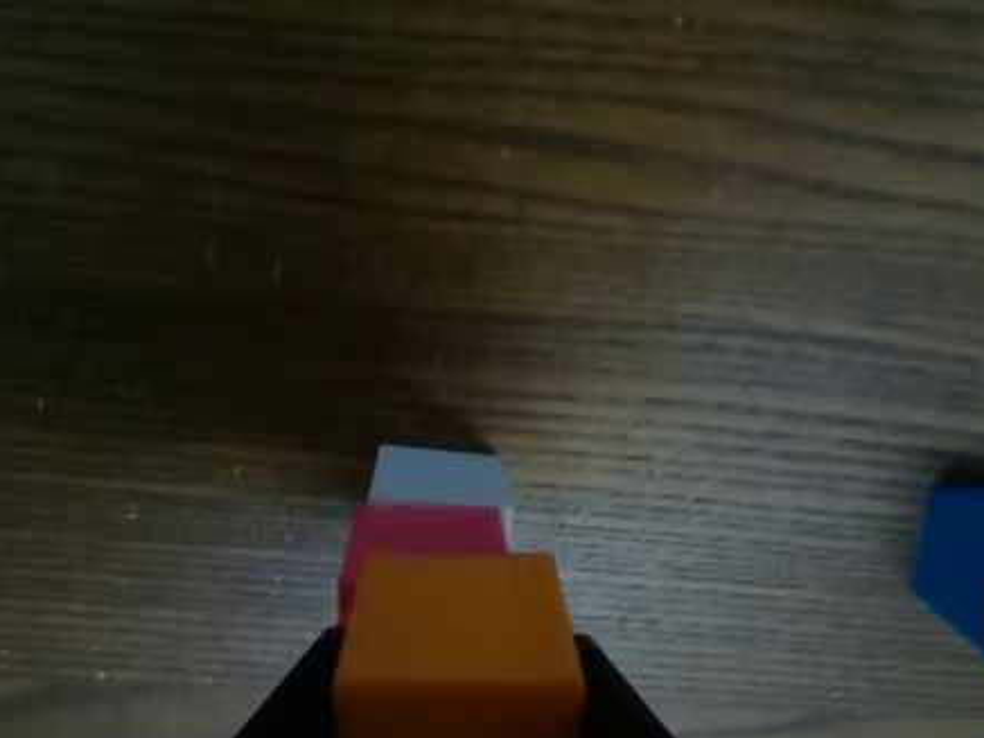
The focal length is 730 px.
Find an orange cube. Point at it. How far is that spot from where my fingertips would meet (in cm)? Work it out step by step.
Where the fingertips would meet: at (450, 678), depth ≈ 9.6 cm
Orange cube: at (457, 675), depth ≈ 7.9 cm
Ahead = object depth − fingertip depth = 7.9 − 9.6 = -1.7 cm
Right of the fingertips ≈ 0.1 cm
Down from the fingertips ≈ -0.7 cm
Distance = √(ahead² + right² + down²) = √((-1.7)² + 0.1² + (-0.7)²) = 1.8 cm
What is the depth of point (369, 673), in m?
0.08
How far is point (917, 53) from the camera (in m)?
0.14
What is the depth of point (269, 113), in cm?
13.7
